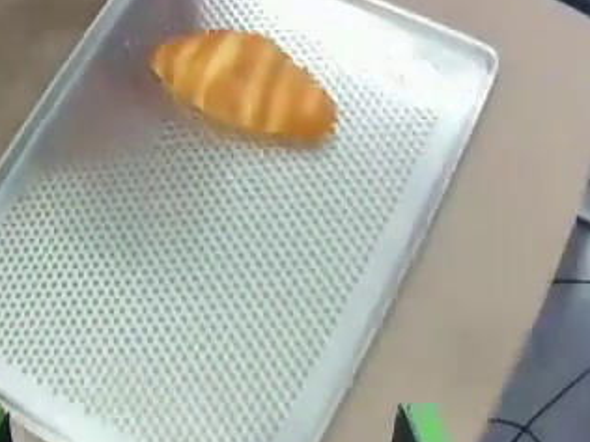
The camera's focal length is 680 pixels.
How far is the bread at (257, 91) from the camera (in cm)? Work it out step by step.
Physical size ≈ 13.5 cm
Opposite edges: (172, 37), (327, 135)
Size in the image = √((327 − 172)² + (135 − 37)²) = 183 px
Depth = focal length × physical size ÷ size in the image = 680 × 13.5 ÷ 183 = 50.2 cm
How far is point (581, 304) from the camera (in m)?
1.264
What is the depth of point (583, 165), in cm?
45.1
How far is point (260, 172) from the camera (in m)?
0.486
